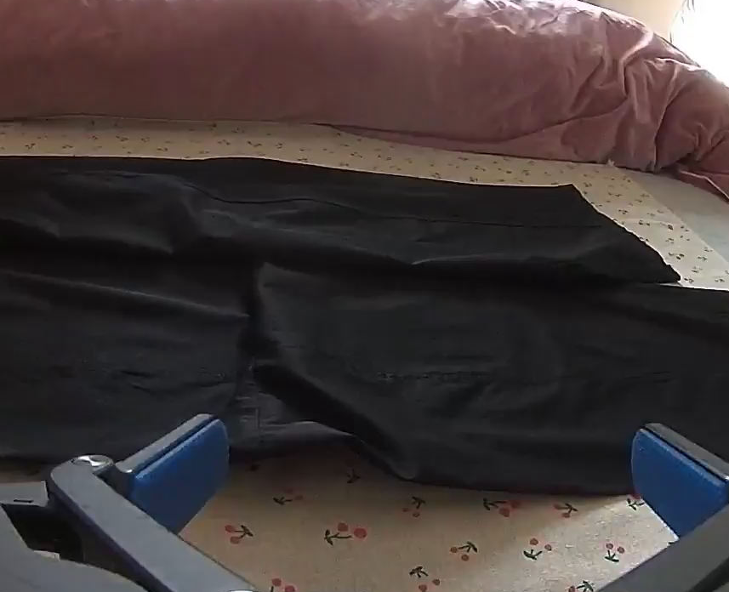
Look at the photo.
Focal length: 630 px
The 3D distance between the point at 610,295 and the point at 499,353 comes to 12.9cm.
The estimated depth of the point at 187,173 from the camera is 46.5cm.
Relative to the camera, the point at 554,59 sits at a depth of 75.4cm.
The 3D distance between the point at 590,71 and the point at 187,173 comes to 57.1cm.
